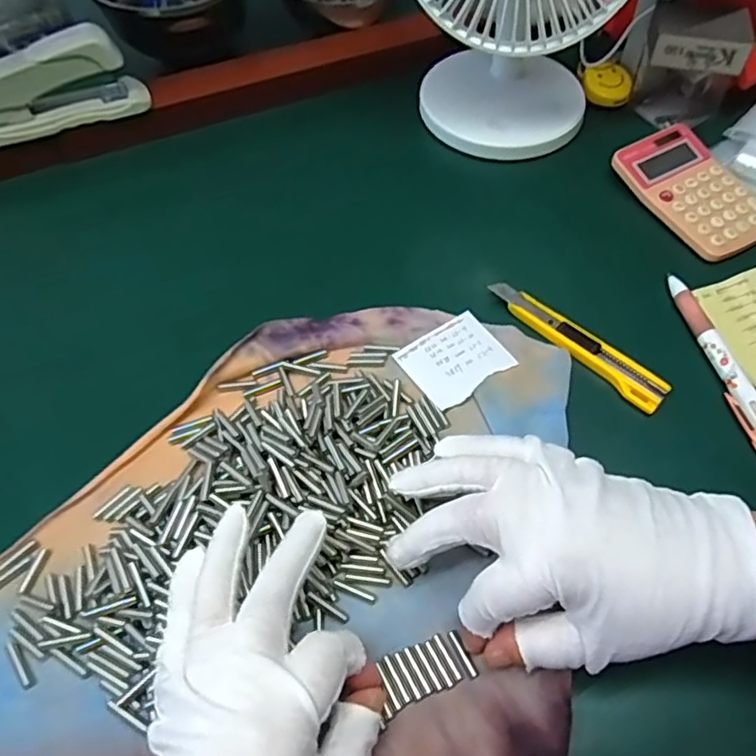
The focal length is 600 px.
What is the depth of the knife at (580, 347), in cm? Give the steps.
Edge pixels: (490, 284), (660, 403)
Physical size across the line of sight ≈ 13.1 cm
Apparent size = √((660 - 490)² + (403 - 284)²) = 208 px
Distance = focal length · physical size / apparent size = 600 · 13.1 / 208 = 37.8 cm
